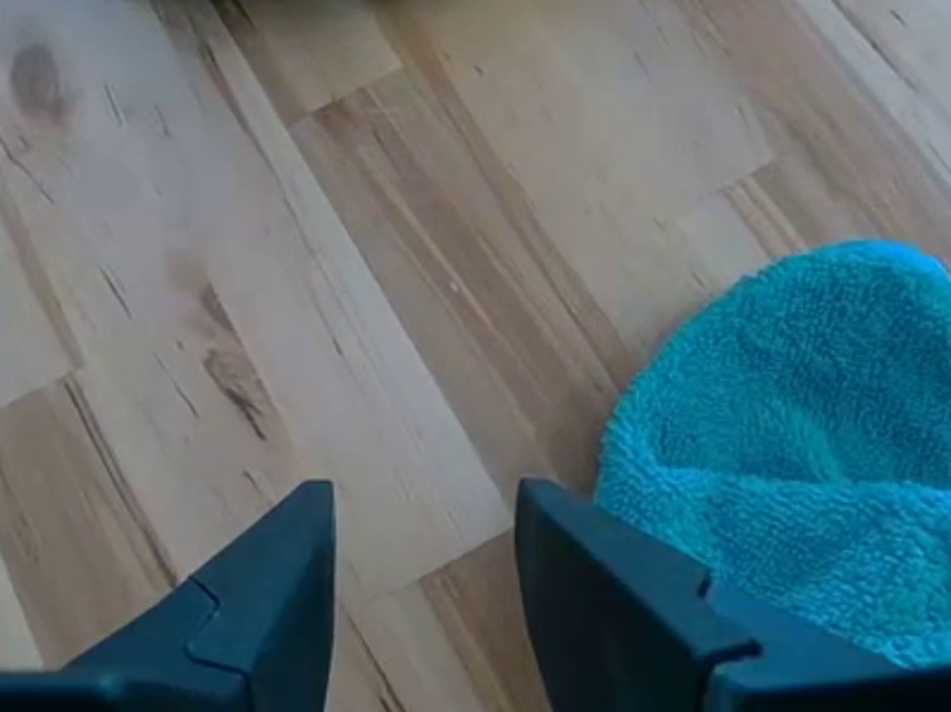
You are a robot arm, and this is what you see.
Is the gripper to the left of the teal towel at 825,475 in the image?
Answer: yes
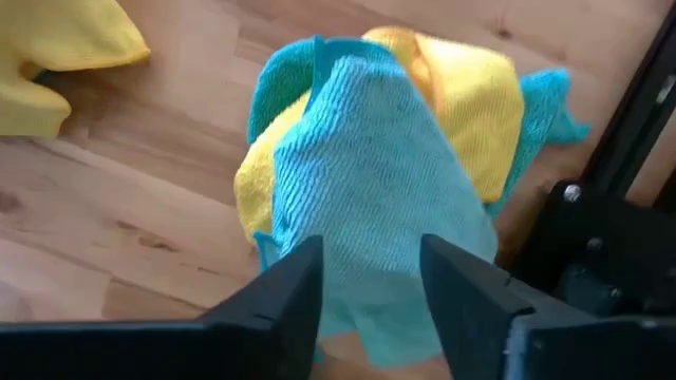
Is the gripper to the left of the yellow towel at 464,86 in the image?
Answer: yes
